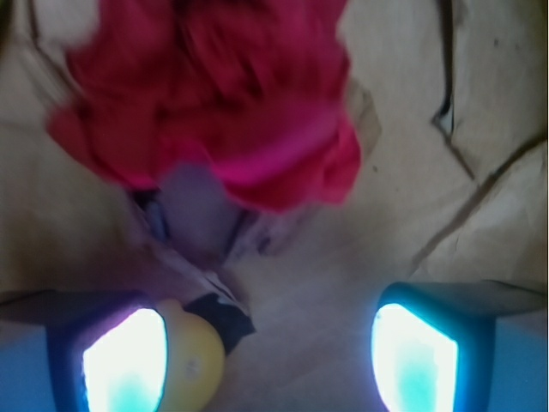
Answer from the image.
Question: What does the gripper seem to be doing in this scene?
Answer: It seems to be reaching in among loose items on wrinkled brown paper, perhaps to pick one up, though the exact goal isn't clear.

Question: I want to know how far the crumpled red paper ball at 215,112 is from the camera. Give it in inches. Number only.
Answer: 1.8

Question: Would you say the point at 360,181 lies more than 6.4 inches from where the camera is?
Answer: no

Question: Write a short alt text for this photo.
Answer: A blurry wrist-camera view shows two glowing gripper fingers over crumpled brown paper, with a crumpled red item and a rounded yellow object.

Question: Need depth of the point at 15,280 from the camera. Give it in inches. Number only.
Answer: 3.2

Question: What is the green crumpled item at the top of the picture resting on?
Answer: The crumpled item at the top is red, not green, and it appears to be resting on brown paper.

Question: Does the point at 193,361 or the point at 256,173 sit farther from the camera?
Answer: point at 193,361

